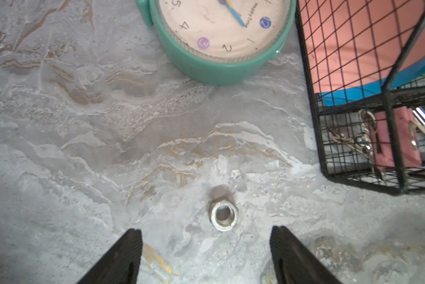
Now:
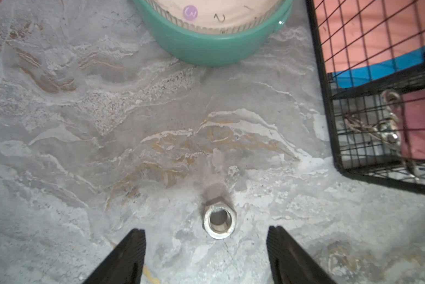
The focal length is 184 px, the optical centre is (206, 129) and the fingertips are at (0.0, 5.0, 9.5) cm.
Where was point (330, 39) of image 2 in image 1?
[317, 66]
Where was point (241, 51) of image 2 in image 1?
[244, 74]
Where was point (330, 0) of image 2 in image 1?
[316, 35]
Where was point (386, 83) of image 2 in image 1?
[359, 105]
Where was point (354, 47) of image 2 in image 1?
[336, 73]
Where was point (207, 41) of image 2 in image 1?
[216, 67]
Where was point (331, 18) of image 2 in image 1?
[318, 49]
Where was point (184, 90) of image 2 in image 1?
[195, 104]
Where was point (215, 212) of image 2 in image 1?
[220, 209]
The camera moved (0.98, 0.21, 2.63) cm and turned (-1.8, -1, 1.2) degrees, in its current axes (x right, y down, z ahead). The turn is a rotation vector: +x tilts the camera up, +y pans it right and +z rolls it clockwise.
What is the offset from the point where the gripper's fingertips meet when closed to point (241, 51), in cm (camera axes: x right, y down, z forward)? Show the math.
Same point in image 1: (244, 74)
Lens distortion: small
Corrected for the turn = (244, 74) rotated by (1.8, 1, -1.2) degrees = (247, 67)
Shift in y = 67 - 51 = 16 px
Pixels from centre = 67 - 129 = -62 px
Depth = (focal length * move down - pixels from centre * move ahead) / shift = (184 * 0.21 - (-62) * 2.63) / 16 = (38.64 - (-163.06)) / 16 = 201.7 / 16 = 12.6 cm
Right of the camera: about 2.4 cm
Down from the camera: about -5.0 cm
Offset = (right, down, depth) - fingertips = (2.4, -5.0, 12.6) - (0.0, 5.0, 9.5) = (2.4, -10.0, 3.1) cm
Between the fingers? no
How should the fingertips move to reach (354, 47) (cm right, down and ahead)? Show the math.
Same point in image 1: (336, 73)
Lens distortion: small
Corrected for the turn = (336, 73) rotated by (1.8, 1, -1.2) degrees = (341, 63)
Shift in y = 63 - 47 = 16 px
Pixels from centre = 63 - 129 = -66 px
Depth = (focal length * move down - pixels from centre * move ahead) / shift = (184 * 0.21 - (-66) * 2.63) / 16 = (38.64 - (-173.58)) / 16 = 212.22 / 16 = 13.3 cm
Right of the camera: about 10.7 cm
Down from the camera: about -5.6 cm
Offset = (right, down, depth) - fingertips = (10.7, -5.6, 13.3) - (0.0, 5.0, 9.5) = (10.7, -10.6, 3.8) cm
Between the fingers? no
